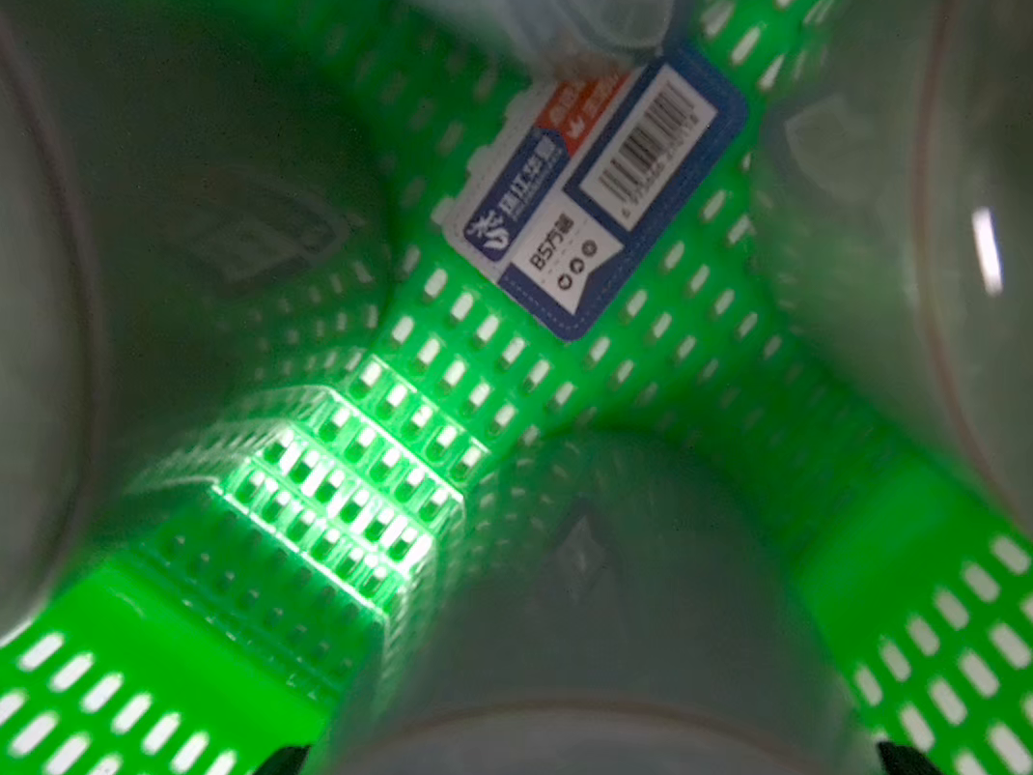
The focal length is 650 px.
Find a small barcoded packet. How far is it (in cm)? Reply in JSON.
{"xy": [602, 155], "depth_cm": 12.3}
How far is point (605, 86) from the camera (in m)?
0.120
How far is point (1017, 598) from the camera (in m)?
0.116
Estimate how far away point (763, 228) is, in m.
0.114
